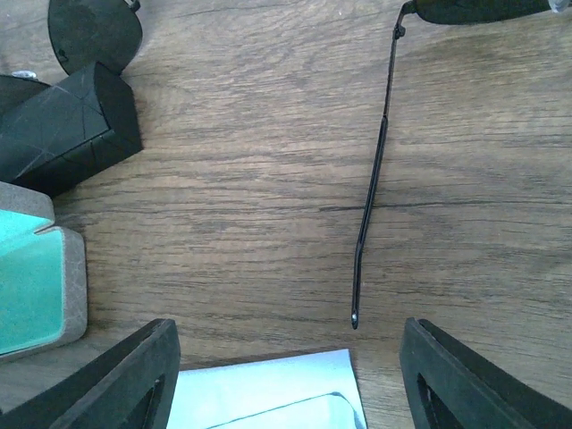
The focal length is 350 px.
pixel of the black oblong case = (63, 125)
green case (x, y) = (27, 295)
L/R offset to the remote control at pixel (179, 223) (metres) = not in view
